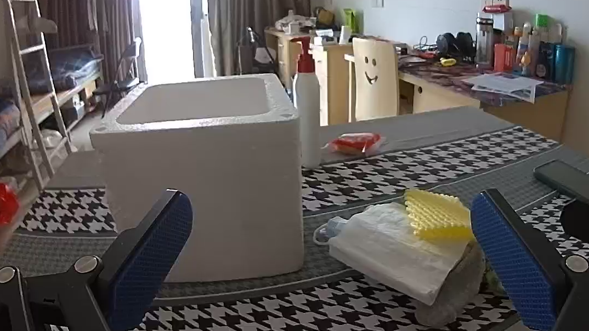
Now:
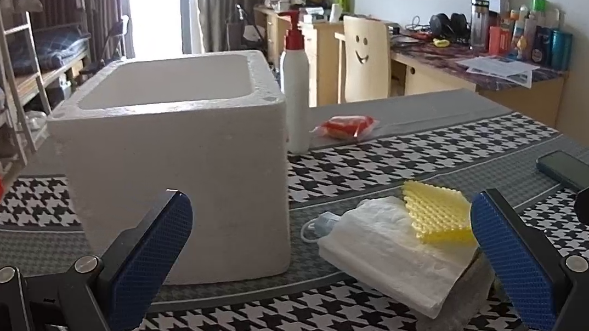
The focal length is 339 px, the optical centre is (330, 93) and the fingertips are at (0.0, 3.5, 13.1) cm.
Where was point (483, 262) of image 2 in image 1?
[475, 257]
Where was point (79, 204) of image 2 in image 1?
[115, 208]
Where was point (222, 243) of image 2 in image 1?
[242, 244]
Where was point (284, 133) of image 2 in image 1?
[299, 147]
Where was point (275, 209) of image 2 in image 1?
[290, 214]
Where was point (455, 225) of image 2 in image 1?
[448, 223]
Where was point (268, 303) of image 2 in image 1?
[284, 297]
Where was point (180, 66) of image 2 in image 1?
[204, 88]
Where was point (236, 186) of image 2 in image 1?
[257, 191]
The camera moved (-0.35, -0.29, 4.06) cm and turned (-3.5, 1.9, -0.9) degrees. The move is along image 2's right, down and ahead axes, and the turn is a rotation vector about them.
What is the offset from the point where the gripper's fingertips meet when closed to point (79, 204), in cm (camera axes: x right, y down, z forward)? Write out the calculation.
In image 1: (115, 208)
Lens distortion: too large to triangulate
Depth by eye ≈ 18.4 cm
Right of the camera ≈ -18.1 cm
Down from the camera ≈ 8.0 cm
Offset = (right, down, depth) - fingertips = (-18.1, 8.0, 18.4) - (0.0, 3.5, 13.1) = (-18.1, 4.5, 5.3) cm
Between the fingers? no
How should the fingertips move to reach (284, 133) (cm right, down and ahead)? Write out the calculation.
In image 1: (299, 147)
Lens distortion: small
Corrected for the turn = (299, 147) rotated by (3.5, -1.9, 0.9) degrees = (287, 126)
Parallax in y = 126 - 133 = -7 px, too small to triangulate
Depth by eye ≈ 21.8 cm
Right of the camera = (x - centre x) × depth / focal length = (284 - 330) × 21.8 / 339 = -3.0 cm
Down from the camera = (y - centre y) × depth / focal length = (133 - 93) × 21.8 / 339 = 2.6 cm
Offset = (right, down, depth) - fingertips = (-3.0, 2.6, 21.8) - (0.0, 3.5, 13.1) = (-3.0, -0.9, 8.7) cm
Between the fingers? no
